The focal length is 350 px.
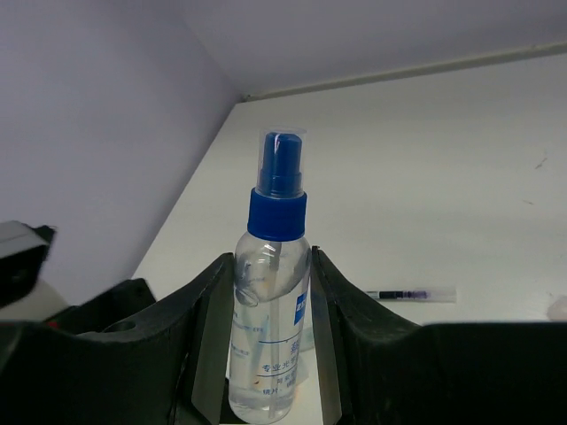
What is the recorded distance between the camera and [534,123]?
43.2cm

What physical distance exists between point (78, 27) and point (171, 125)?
0.769 feet

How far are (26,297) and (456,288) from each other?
0.379m

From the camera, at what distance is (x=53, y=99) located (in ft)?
1.940

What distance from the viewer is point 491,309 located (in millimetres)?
348

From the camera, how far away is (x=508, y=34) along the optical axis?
0.508 m

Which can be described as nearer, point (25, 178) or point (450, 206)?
point (450, 206)

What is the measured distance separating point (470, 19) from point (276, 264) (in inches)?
22.18

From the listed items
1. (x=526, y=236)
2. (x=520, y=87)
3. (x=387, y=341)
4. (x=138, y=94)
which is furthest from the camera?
(x=138, y=94)

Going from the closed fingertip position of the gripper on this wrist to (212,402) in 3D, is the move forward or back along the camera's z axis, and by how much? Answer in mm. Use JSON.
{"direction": "back", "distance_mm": 51}

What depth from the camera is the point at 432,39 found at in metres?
0.563

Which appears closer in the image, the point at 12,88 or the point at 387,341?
the point at 387,341

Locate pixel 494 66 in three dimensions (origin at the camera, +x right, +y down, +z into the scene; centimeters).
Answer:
(31.0, -22.0, 51.2)

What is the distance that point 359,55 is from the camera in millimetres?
645

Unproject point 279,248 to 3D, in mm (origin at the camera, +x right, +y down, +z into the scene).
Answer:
(-2, 12, 132)

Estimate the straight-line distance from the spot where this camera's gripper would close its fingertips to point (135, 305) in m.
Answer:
0.125

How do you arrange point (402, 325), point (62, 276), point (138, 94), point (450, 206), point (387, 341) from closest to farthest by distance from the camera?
point (387, 341) < point (402, 325) < point (450, 206) < point (62, 276) < point (138, 94)

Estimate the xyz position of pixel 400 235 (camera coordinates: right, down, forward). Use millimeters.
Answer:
(147, 25, 445)

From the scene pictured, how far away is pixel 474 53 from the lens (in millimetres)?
553

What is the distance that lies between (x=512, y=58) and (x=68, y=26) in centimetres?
72.2

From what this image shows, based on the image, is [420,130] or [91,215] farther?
[91,215]

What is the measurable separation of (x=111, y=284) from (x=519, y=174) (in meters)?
0.707

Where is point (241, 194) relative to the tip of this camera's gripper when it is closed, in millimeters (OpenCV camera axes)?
(-77, -58, 512)

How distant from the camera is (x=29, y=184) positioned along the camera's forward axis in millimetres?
574

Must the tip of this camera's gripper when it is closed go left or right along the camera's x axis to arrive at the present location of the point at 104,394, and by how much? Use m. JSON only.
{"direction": "left", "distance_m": 0.020}

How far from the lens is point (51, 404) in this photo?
38mm

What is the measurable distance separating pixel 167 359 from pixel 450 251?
398 millimetres
